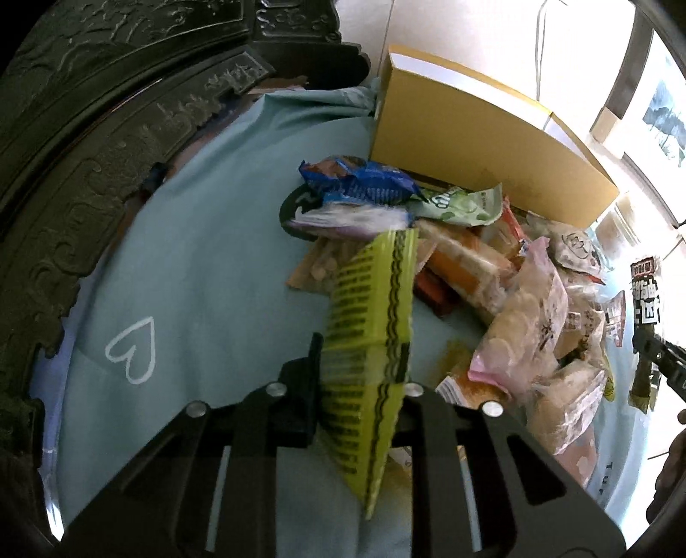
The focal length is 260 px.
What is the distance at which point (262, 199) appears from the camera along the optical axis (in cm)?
22.8

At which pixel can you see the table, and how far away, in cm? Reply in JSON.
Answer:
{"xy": [205, 275], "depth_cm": 18.0}

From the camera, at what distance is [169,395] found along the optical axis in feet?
0.416

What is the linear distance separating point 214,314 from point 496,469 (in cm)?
17.8

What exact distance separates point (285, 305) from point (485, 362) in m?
0.132

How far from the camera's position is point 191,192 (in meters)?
0.211

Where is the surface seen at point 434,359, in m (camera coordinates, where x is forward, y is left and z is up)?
(0.167, -0.064, -0.059)

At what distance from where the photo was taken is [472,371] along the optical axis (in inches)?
4.96

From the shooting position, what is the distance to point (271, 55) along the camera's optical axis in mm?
293

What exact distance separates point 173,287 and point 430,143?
0.828 feet

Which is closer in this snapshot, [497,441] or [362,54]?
[497,441]

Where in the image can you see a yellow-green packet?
[368, 325]

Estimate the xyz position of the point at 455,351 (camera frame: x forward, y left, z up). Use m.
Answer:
(0.172, -0.081, -0.056)

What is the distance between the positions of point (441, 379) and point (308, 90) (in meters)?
0.349

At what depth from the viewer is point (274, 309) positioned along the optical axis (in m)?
0.175

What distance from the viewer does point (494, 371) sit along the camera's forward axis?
12.2 centimetres

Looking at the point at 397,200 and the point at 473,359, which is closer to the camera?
the point at 473,359

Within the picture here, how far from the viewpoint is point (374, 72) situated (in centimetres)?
34.4

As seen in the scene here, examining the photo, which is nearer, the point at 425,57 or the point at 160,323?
the point at 160,323
